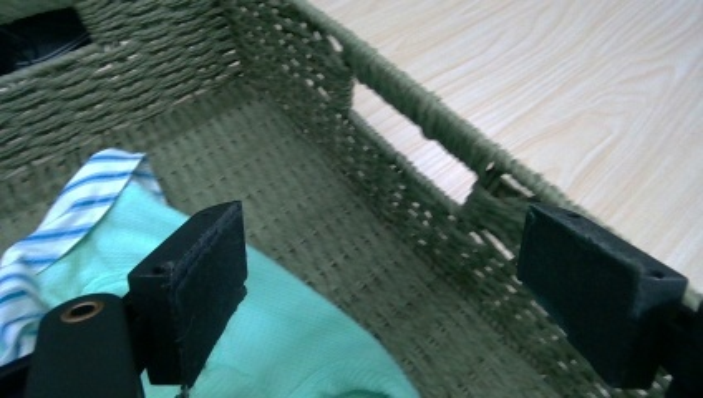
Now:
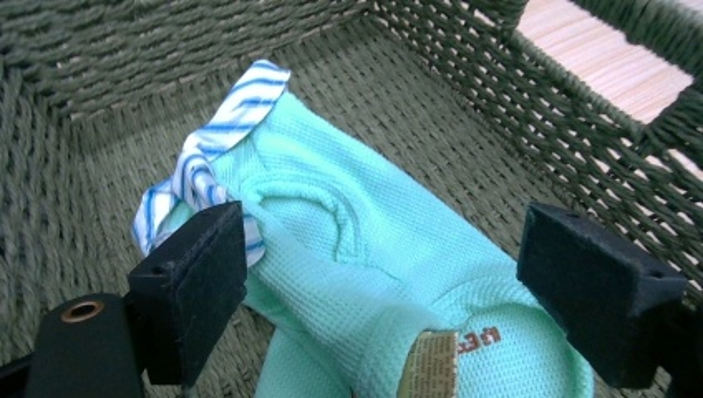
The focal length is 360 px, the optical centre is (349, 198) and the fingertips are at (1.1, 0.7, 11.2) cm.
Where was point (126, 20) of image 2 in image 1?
out of view
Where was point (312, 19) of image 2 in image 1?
[180, 87]
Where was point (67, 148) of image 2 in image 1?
out of view
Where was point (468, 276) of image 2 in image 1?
[325, 360]
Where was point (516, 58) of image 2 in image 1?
[358, 135]
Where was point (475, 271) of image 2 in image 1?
[331, 353]
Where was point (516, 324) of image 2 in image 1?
out of view
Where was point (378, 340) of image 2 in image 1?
out of view
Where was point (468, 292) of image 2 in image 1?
[323, 378]
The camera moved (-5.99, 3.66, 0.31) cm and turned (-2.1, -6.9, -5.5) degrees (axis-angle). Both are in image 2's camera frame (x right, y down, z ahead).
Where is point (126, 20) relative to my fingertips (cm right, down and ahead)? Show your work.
In image 1: out of view, so can't triangulate
Estimated depth ≈ 22.8 cm
Right of the camera ≈ -14.3 cm
Down from the camera ≈ -11.4 cm
Offset = (right, down, depth) - fingertips = (-14.3, -11.4, 22.8) - (1.1, 0.7, 11.2) = (-15.4, -12.1, 11.6) cm
Is that point where the fingertips would close? no
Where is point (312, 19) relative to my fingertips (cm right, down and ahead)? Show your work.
In image 1: (180, 87)
Lens distortion: small
With the camera's turn undone = (180, 87) rotated by (2.1, 6.9, 5.5) degrees = (240, 65)
Disparity in x = 240 - 312 = -72 px
Pixels from centre = 240 - 349 = -109 px
Depth = (focal length · move right - pixels from centre · move ahead) / disparity = (360 · (-5.99) - (-109) · 0.31) / (-72) = (-2156.4 - (-33.79)) / (-72) = -2122.61 / (-72) = 29.5 cm
Right of the camera = (x - centre x) · depth / focal length = (312 - 349) · 29.5 / 360 = -3.0 cm
Down from the camera = (y - centre y) · depth / focal length = (19 - 198) · 29.5 / 360 = -14.7 cm
Offset = (right, down, depth) - fingertips = (-3.0, -14.7, 29.5) - (1.1, 0.7, 11.2) = (-4.1, -15.4, 18.3) cm
Is that point where the fingertips would close? no
